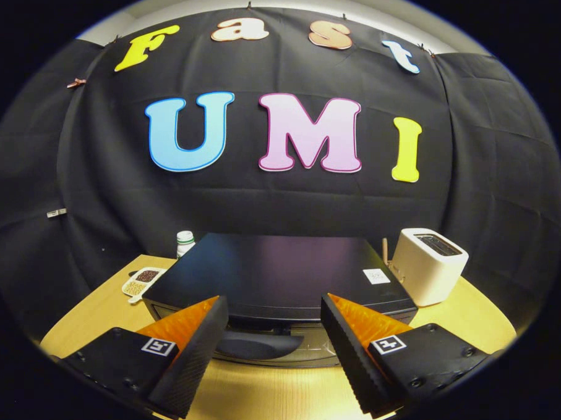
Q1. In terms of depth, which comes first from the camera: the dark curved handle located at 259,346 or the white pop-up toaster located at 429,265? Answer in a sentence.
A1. Of the dark curved handle located at 259,346 and the white pop-up toaster located at 429,265, the one in front from the camera's view is the dark curved handle.

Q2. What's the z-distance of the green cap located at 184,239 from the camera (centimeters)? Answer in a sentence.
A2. The green cap located at 184,239 has a depth from the camera of 41.1 centimeters.

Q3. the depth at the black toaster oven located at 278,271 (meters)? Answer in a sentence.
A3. The black toaster oven located at 278,271 sits 0.252 meters from the camera.

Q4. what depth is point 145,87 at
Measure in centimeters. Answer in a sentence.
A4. Looking through the camera, point 145,87 is about 49.6 centimeters away.

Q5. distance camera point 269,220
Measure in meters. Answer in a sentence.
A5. The range from the camera to point 269,220 is 0.705 meters.

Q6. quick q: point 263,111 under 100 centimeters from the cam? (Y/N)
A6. Y

